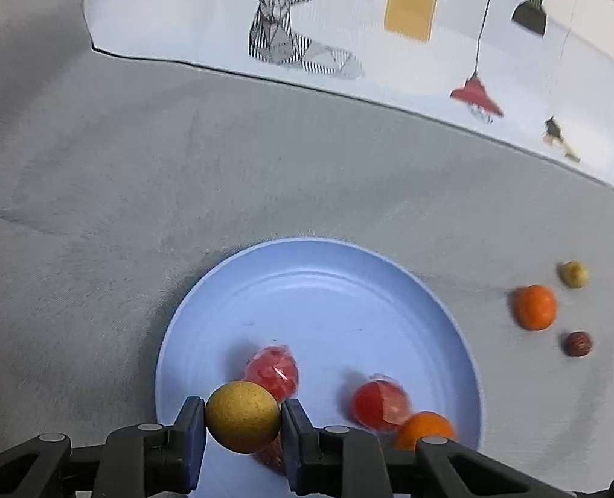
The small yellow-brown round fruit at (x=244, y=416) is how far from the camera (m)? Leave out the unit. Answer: 0.123
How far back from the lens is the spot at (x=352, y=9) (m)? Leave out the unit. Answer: 0.456
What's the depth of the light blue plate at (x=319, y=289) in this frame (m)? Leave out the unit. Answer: 0.281
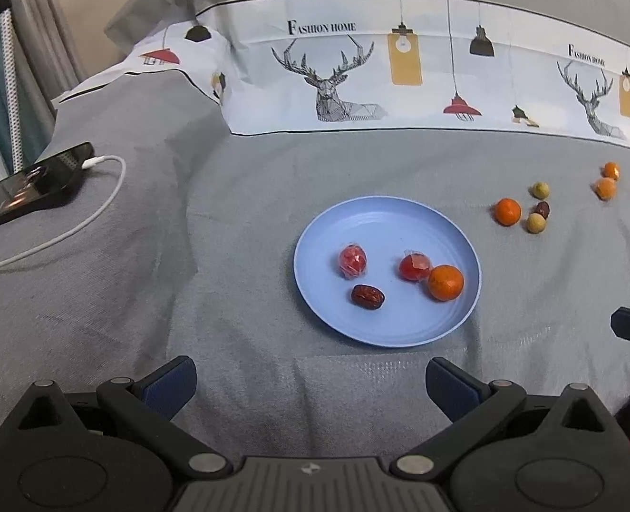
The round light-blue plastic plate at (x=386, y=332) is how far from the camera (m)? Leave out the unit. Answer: 0.327
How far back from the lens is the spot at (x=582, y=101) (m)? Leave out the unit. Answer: 0.575
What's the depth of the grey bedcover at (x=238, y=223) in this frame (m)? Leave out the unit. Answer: 0.429
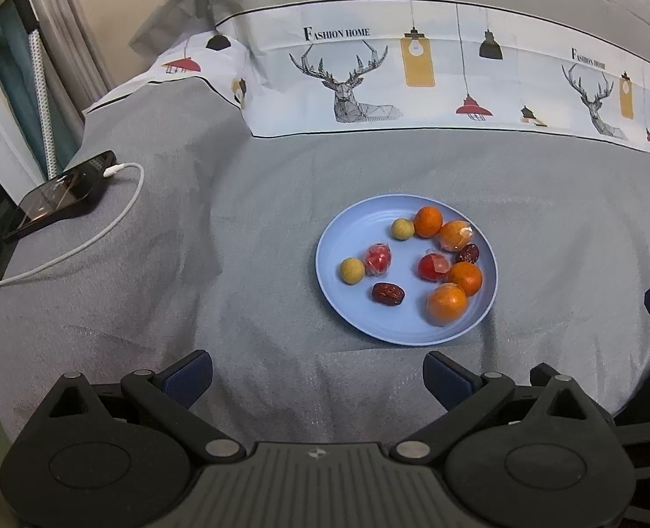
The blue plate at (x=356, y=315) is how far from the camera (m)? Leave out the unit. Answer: 0.315
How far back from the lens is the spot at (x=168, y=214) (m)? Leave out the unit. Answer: 0.286
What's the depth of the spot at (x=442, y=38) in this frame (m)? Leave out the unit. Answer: 0.501
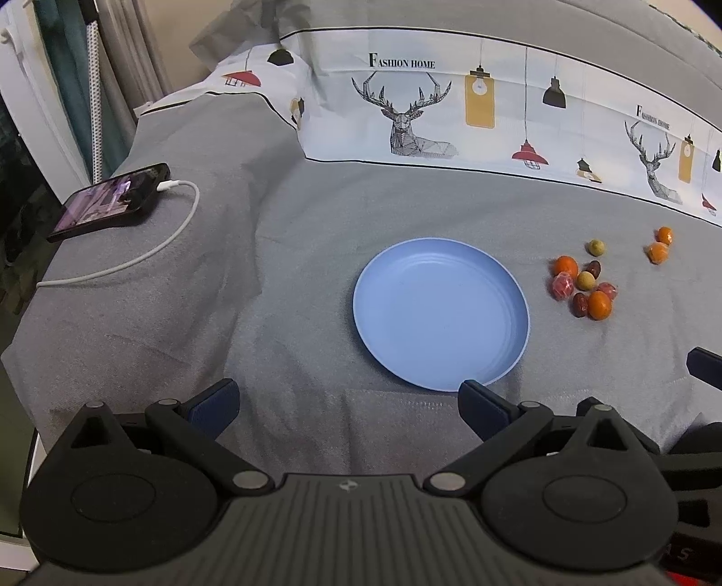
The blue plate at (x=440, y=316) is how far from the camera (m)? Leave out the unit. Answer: 0.363
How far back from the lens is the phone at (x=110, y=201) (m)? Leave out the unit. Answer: 0.251
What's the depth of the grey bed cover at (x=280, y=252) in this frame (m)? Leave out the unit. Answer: 0.416
